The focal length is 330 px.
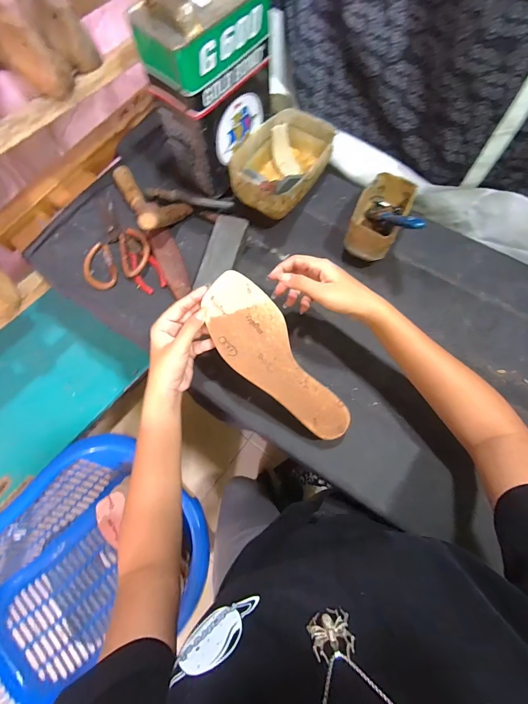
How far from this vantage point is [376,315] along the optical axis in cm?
36.0

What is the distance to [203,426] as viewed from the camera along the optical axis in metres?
1.224

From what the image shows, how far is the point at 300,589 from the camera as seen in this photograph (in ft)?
0.833

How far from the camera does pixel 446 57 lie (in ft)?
1.676

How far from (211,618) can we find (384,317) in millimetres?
315

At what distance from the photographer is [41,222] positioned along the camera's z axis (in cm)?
59.2

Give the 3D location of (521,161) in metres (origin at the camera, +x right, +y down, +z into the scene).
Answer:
(0.463, -0.343, 0.586)

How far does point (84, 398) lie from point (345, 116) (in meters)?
0.825

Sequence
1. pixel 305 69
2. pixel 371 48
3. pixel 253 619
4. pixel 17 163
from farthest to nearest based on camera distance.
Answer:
pixel 17 163, pixel 305 69, pixel 371 48, pixel 253 619

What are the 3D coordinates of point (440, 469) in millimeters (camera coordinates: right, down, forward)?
(229, 153, 424)

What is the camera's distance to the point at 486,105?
1.685 ft

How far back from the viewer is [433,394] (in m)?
0.368

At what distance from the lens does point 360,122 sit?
0.679 m

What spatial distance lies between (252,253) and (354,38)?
437 millimetres

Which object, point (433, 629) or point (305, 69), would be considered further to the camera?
point (305, 69)

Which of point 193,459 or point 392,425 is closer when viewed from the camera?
point 392,425

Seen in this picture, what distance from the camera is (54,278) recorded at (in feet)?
1.769

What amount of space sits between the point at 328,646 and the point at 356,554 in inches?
2.90

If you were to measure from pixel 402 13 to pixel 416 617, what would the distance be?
31.17 inches

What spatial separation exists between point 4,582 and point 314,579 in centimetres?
86.6

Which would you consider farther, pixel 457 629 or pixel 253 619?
pixel 253 619

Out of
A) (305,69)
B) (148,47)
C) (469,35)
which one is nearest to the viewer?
(148,47)

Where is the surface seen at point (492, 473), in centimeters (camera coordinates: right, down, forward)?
(22.1, 11.8, 31.6)
